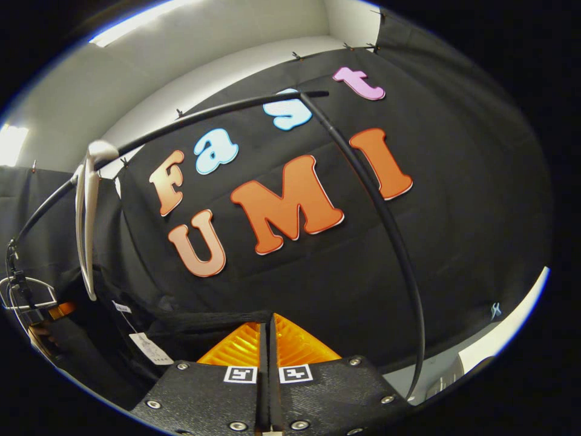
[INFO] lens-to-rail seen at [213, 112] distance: 22.9 cm
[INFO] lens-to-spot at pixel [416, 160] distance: 62.1 cm
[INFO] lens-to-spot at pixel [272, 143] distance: 74.6 cm
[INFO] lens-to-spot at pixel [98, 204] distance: 74.1 cm
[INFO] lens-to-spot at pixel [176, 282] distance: 88.8 cm
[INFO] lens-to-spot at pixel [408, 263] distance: 24.3 cm
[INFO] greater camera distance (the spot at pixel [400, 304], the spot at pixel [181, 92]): The spot at pixel [181, 92]
